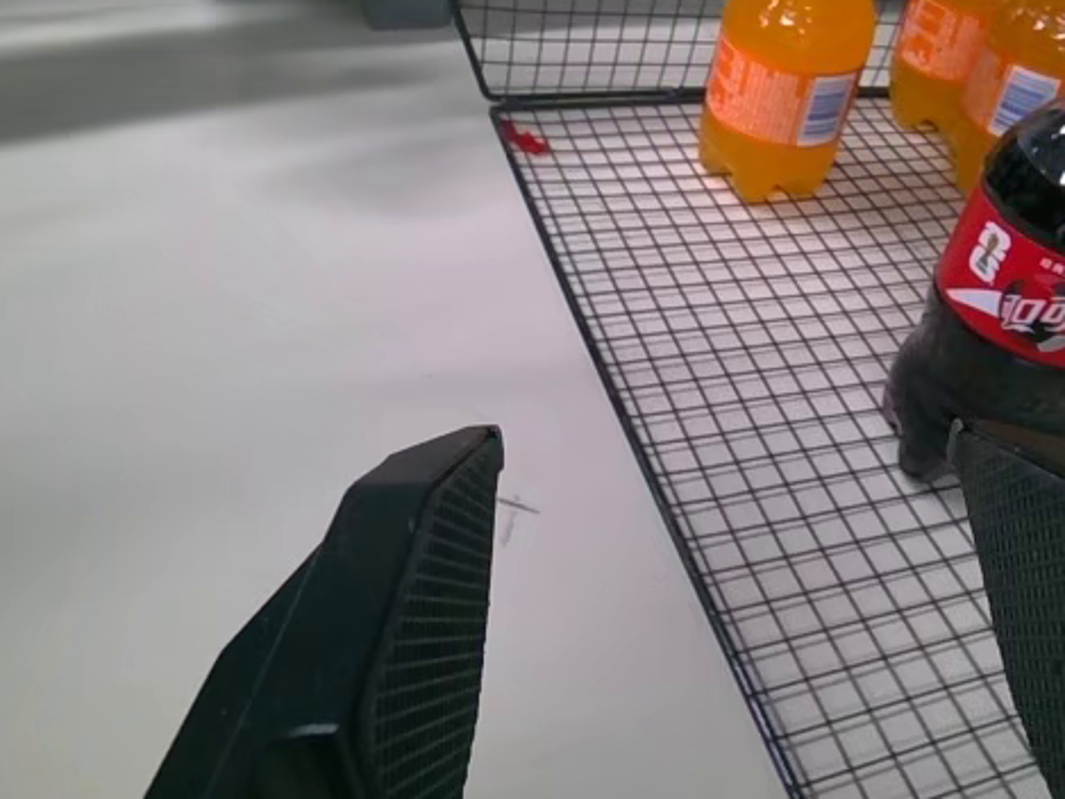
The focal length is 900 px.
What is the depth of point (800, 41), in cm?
34.6
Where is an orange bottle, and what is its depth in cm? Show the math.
Position in the image: (795, 41)
Edges: (725, 9), (871, 45)
Span in the image = √((871 - 725)² + (45 - 9)²) = 150 px
Real span ≈ 6.0 cm
Distance from the camera = focal length × real span / span in the image = 900 × 6.0 / 150 = 36.0 cm
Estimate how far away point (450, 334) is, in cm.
31.5
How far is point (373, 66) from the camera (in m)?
0.436
